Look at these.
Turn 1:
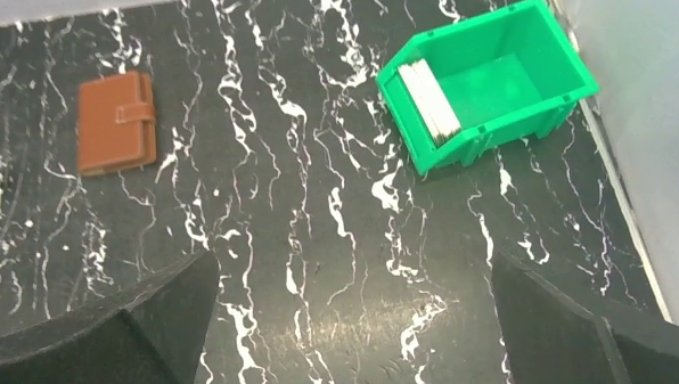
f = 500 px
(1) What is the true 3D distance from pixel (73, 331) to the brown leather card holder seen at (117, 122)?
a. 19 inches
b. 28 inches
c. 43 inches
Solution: a.
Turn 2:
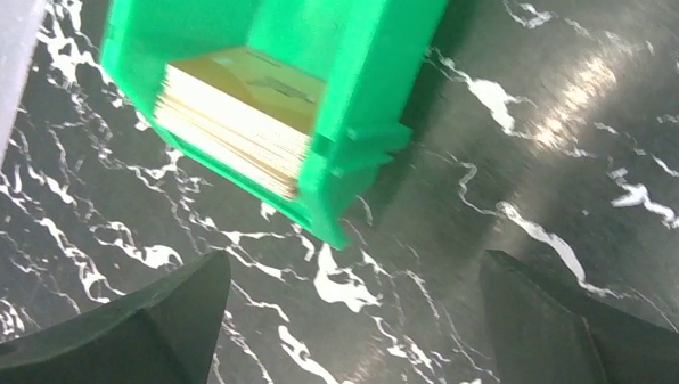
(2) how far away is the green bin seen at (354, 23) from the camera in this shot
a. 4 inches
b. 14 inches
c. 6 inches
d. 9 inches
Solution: c.
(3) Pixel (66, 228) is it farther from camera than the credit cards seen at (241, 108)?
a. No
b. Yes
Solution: b.
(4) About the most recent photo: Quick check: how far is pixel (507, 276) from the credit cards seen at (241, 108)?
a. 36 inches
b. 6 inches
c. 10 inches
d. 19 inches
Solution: b.
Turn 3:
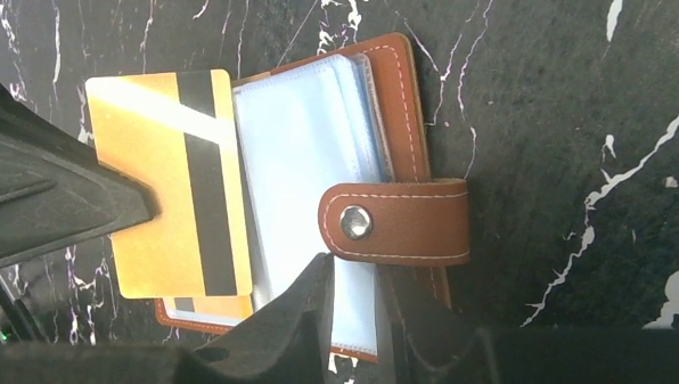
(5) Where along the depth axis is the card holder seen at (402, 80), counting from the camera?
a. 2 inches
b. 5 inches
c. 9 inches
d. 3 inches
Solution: b.
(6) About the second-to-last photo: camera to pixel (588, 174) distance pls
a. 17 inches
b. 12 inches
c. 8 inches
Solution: c.
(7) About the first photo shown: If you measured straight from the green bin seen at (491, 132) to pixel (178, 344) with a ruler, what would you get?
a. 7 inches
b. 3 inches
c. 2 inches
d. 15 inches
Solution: d.
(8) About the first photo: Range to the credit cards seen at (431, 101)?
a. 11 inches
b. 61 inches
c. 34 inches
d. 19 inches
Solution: d.
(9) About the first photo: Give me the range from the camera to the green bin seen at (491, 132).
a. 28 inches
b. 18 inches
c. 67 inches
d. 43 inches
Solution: b.
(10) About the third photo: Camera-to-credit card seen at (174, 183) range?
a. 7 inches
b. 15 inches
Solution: a.
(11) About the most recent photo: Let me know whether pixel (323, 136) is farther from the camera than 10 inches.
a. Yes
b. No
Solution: b.
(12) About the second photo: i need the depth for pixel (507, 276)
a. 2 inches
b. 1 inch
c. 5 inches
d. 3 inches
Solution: c.
